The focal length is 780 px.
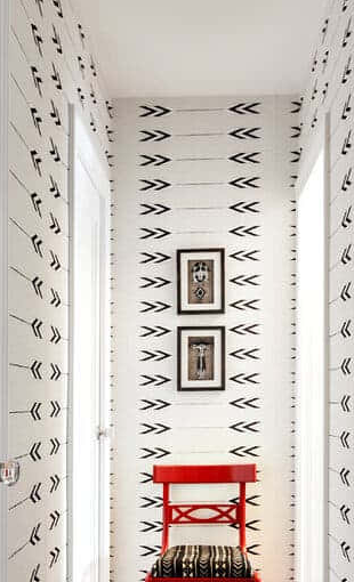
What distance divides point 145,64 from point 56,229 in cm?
128

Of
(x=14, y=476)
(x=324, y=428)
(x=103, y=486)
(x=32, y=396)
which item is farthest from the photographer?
(x=103, y=486)

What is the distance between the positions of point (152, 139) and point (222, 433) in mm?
1419

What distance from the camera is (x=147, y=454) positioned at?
3.60 meters

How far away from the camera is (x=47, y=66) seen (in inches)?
91.9

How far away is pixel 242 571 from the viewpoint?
9.77 ft

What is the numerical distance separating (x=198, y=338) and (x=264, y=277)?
42 cm

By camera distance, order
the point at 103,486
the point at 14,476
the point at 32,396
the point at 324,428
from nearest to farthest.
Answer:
the point at 14,476 < the point at 32,396 < the point at 324,428 < the point at 103,486

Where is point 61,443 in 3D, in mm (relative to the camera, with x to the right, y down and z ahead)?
(-362, 477, 2427)

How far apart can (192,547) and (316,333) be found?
1108 millimetres

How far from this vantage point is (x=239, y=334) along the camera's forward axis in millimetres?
3660

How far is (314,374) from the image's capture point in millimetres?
3540

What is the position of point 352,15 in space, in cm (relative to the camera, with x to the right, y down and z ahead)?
(51, -79, 231)

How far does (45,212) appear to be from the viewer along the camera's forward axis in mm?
2248

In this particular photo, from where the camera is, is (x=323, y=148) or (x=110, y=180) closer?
(x=323, y=148)

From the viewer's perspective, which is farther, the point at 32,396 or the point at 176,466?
the point at 176,466

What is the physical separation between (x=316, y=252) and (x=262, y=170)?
0.48 metres

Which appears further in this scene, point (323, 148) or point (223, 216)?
point (223, 216)

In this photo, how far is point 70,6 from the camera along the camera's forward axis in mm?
2753

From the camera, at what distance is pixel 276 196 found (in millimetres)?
3718

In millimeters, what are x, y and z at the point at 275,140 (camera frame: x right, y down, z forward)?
(466, -700, 3743)

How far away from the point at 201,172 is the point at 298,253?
596 mm

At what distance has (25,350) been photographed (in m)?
1.97
